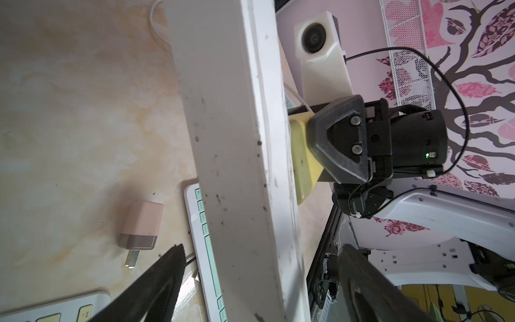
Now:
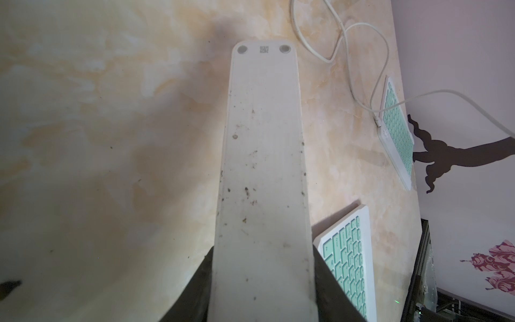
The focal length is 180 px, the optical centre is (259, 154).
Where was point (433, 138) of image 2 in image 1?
hidden
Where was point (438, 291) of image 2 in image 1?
[360, 250]
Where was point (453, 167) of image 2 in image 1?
hidden
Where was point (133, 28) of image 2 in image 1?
out of view
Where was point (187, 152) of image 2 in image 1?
[47, 119]
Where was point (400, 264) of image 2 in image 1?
[305, 224]
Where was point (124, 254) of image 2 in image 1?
out of view
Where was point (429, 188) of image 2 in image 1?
hidden
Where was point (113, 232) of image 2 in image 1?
out of view
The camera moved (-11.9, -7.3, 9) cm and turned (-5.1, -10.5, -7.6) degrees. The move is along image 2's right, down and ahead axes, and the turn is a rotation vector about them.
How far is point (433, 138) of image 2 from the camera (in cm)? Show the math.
Same point in image 1: hidden, so can't triangulate
Estimated depth: about 55.5 cm
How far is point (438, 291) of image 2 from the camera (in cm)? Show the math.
Same point in image 1: (360, 250)
Lens distortion: small, but non-square pixels can throw off triangulation
Estimated depth: about 67.4 cm
